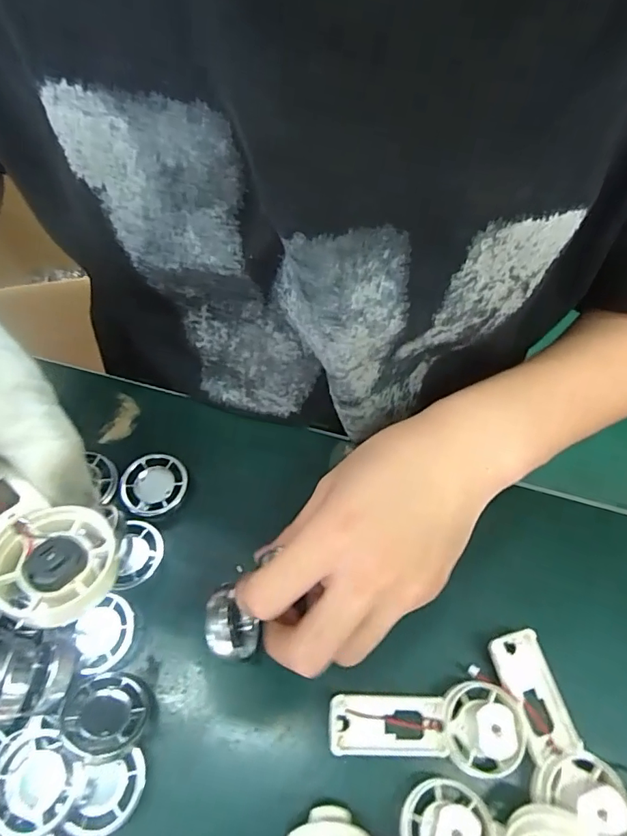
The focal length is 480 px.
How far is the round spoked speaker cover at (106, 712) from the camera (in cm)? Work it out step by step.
Edges: (58, 719), (153, 719)
Real size ≈ 4.5 cm
Size in pixels = 153 - 58 = 95 px
Distance = focal length × real size / size in pixels = 480 × 4.5 / 95 = 22.7 cm
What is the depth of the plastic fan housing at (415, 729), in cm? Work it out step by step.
Edges: (329, 707), (527, 738)
Real size ≈ 9.6 cm
Size in pixels = √((527 - 329)² + (738 - 707)²) = 200 px
Distance = focal length × real size / size in pixels = 480 × 9.6 / 200 = 23.0 cm
